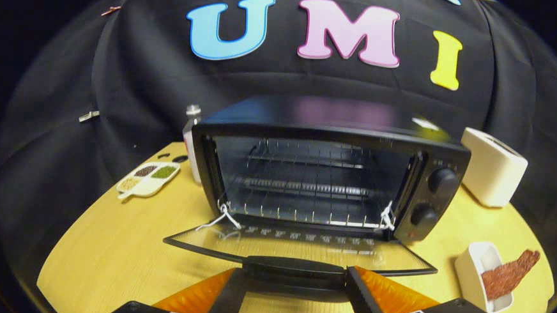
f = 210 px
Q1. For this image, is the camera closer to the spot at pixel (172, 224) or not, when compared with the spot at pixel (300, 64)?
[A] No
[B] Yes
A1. B

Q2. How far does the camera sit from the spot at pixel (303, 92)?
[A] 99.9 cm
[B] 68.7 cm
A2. B

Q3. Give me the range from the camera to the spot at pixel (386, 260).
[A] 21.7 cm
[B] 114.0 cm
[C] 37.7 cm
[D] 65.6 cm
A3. A

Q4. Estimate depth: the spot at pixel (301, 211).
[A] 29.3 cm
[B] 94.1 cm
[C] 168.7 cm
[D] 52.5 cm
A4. A

